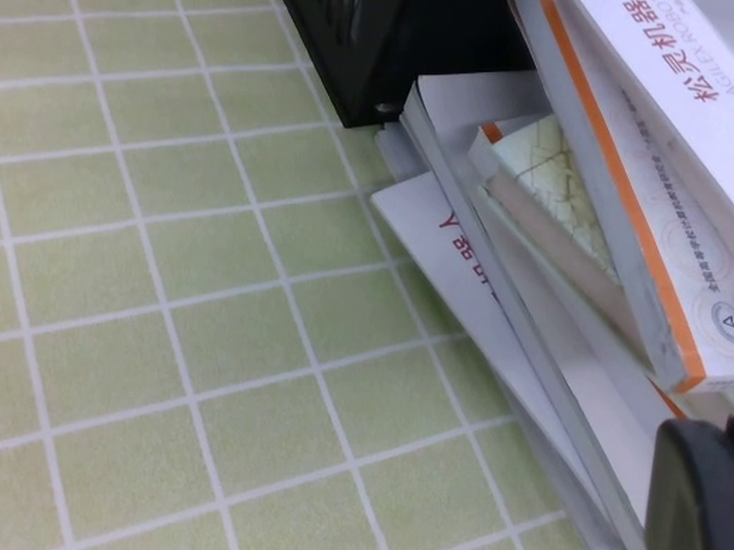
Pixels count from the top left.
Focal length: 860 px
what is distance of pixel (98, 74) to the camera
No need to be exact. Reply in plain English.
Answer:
From where the picture was taken, pixel (98, 74) is about 0.39 m away.
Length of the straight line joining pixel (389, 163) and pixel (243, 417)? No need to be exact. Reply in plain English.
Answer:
The vector from pixel (389, 163) to pixel (243, 417) has a length of 0.15 m.
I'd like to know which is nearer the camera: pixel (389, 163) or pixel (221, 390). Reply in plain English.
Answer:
From the camera's viewpoint, the closer of pixel (389, 163) and pixel (221, 390) is pixel (221, 390).
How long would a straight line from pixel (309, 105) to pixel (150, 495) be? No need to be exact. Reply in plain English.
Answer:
Straight-line distance, pixel (309, 105) to pixel (150, 495): 0.20 m.
